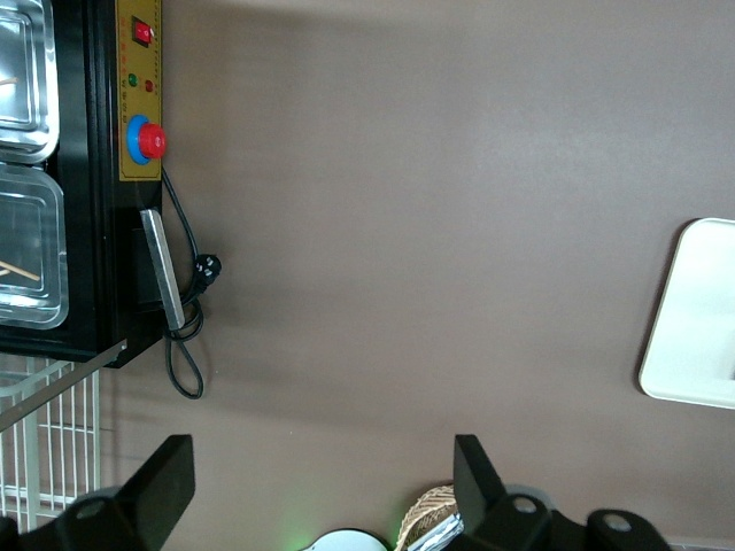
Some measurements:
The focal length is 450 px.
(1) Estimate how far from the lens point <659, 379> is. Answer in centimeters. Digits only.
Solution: 61.3
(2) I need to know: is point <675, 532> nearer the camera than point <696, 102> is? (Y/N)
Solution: N
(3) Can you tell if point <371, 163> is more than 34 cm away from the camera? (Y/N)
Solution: Y
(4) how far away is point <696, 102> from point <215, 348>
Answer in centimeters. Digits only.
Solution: 71.1
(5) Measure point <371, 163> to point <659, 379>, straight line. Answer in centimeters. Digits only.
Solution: 49.4
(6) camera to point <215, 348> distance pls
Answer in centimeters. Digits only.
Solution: 65.6
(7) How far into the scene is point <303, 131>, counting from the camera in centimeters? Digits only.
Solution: 57.5
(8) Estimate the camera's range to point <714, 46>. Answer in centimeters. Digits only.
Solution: 52.6
